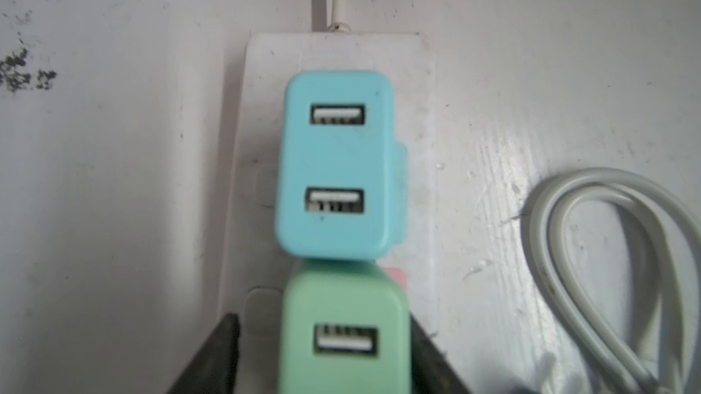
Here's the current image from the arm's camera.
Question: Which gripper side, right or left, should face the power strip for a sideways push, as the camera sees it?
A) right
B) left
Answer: A)

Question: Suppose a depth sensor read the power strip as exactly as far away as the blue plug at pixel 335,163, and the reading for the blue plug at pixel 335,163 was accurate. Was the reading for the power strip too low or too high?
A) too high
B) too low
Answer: B)

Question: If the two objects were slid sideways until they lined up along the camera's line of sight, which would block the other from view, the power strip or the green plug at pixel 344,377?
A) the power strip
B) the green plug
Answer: B)

